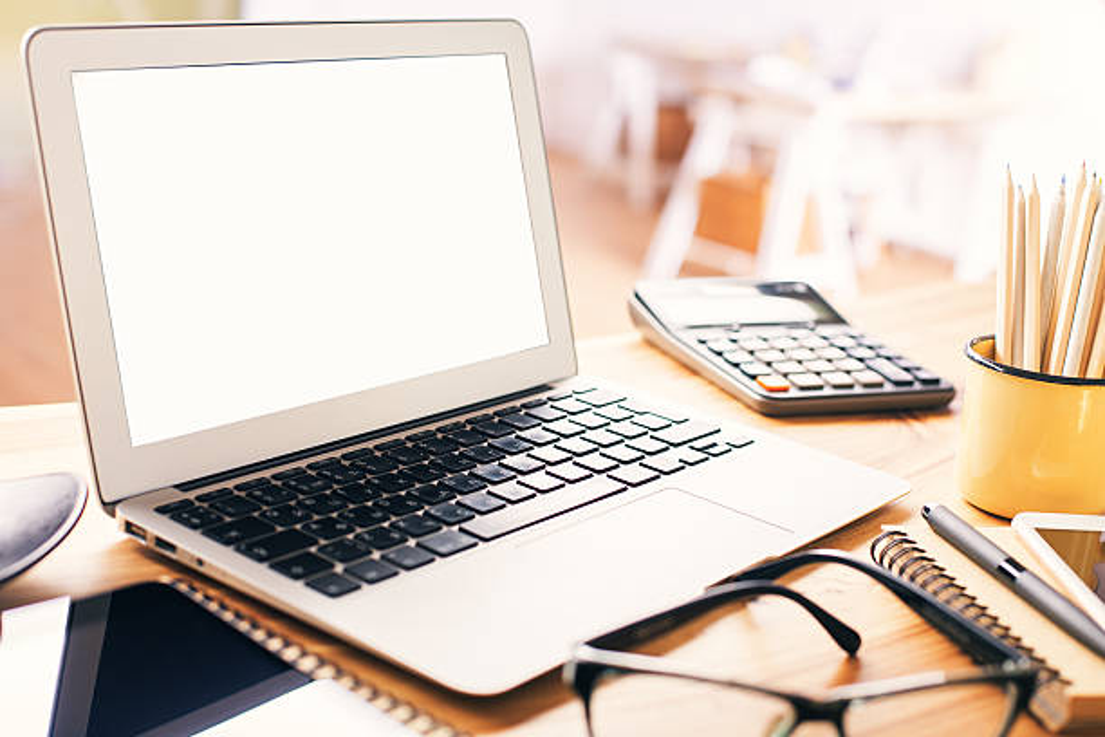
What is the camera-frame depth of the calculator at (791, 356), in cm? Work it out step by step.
Opposite edges: (628, 301), (953, 398)
Physical size across the view ~ 28.5 cm
Size in pixels = sqrt((953 - 628)**2 + (398 - 301)**2) = 339 px
Focal length ~ 1100 px
Distance from the camera = focal length * physical size / size in pixels = 1100 * 28.5 / 339 = 92.5 cm
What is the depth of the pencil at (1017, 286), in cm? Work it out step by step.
Opposite edges: (1018, 186), (1017, 363)
Physical size across the view ~ 10.6 cm
Size in pixels = sqrt((1018 - 1017)**2 + (363 - 186)**2) = 177 px
Distance from the camera = focal length * physical size / size in pixels = 1100 * 10.6 / 177 = 65.9 cm
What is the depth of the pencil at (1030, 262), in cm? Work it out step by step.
Opposite edges: (1035, 178), (1031, 370)
Physical size across the view ~ 11.3 cm
Size in pixels = sqrt((1035 - 1031)**2 + (370 - 178)**2) = 192 px
Distance from the camera = focal length * physical size / size in pixels = 1100 * 11.3 / 192 = 64.7 cm
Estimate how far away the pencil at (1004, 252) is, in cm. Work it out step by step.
Opposite edges: (1008, 164), (1004, 363)
Physical size across the view ~ 12.0 cm
Size in pixels = sqrt((1008 - 1004)**2 + (363 - 164)**2) = 199 px
Distance from the camera = focal length * physical size / size in pixels = 1100 * 12.0 / 199 = 66.3 cm
